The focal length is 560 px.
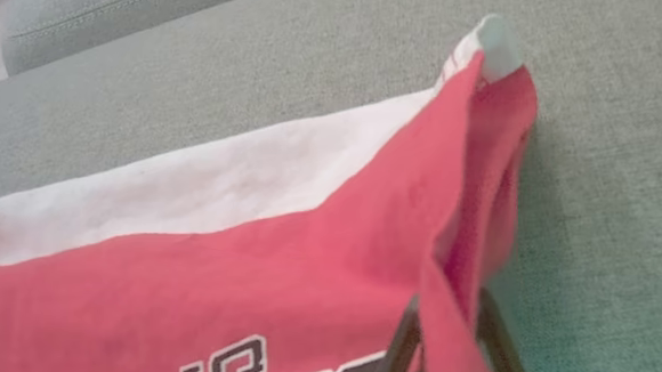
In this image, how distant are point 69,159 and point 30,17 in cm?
38.4

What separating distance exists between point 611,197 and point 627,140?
22 millimetres

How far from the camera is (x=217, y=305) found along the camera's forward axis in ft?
0.440

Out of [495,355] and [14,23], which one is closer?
[495,355]

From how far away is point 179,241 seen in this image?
0.528 ft

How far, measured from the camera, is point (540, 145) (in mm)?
165

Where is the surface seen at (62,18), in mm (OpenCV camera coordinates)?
(-234, -145, 573)

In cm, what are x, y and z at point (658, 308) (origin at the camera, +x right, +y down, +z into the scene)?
(7.6, 2.8, 11.8)

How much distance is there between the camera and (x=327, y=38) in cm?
26.0

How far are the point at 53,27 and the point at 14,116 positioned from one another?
271 millimetres

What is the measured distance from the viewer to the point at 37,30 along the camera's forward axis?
0.585 m

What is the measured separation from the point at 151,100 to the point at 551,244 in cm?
20.4

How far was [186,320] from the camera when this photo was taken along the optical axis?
0.137m

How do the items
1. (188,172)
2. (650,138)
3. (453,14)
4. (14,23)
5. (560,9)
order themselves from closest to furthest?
(650,138), (188,172), (560,9), (453,14), (14,23)

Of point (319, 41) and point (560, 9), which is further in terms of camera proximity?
point (319, 41)

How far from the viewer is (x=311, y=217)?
0.483 ft

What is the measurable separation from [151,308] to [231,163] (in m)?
0.050

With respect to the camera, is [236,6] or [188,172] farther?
[236,6]

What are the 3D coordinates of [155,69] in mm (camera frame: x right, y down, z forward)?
(-85, -57, 312)

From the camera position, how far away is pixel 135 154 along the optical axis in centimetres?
24.9

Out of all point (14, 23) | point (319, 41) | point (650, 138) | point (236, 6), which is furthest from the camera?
point (14, 23)

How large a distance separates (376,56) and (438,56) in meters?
0.028

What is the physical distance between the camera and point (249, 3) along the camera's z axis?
0.337m
